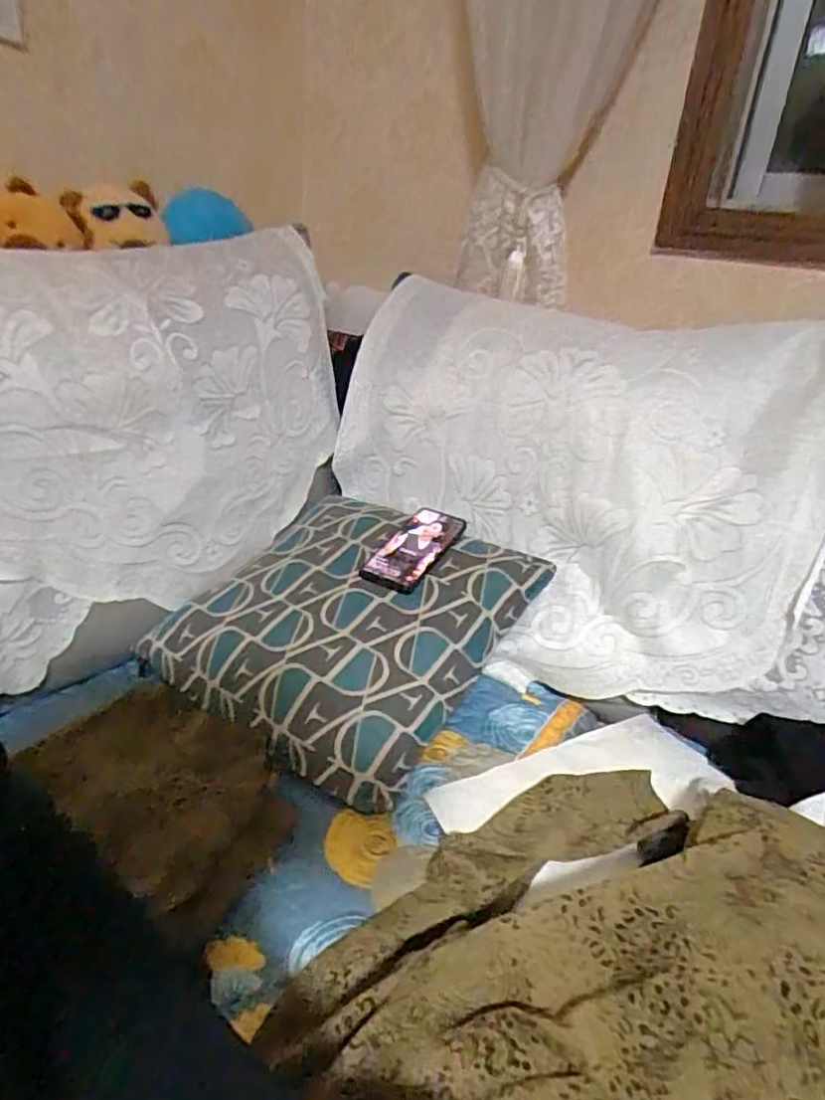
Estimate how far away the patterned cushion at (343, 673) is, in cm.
78.2
